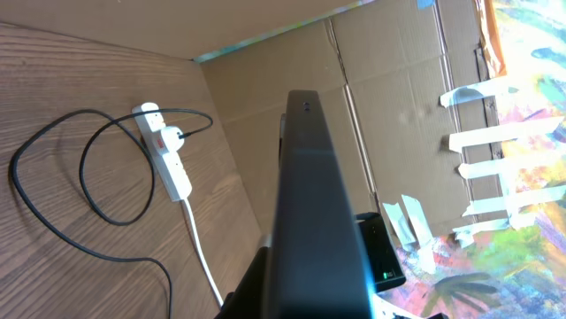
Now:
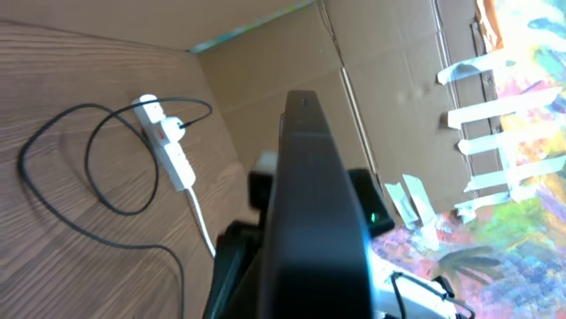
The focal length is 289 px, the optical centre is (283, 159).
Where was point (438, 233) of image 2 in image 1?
[435, 256]
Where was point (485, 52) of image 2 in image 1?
[488, 78]
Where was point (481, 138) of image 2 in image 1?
[481, 163]
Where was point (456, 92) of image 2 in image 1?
[458, 116]
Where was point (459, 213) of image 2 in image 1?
[457, 238]
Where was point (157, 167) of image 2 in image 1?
[154, 176]
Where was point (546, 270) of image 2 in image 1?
[543, 301]
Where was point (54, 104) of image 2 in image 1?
[53, 108]
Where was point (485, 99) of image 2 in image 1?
[486, 124]
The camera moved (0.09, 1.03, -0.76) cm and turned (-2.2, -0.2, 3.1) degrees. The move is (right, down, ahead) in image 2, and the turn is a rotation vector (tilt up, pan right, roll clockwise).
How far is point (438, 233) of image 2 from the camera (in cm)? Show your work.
In image 1: (435, 256)
Lens distortion: small
With the camera's turn undone = (435, 256) rotated by (2.2, 0.2, -3.1) degrees = (439, 236)
Shift in y = 236 - 233 = 3 px, too small to triangulate
Estimated depth: about 105.0 cm
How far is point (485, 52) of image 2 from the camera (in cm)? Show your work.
In image 1: (488, 78)
Lens distortion: small
With the camera's turn undone = (488, 78) rotated by (2.2, 0.2, -3.1) degrees = (487, 54)
Shift in x = 487 - 485 = 2 px, too small to triangulate
Estimated depth: about 85.3 cm
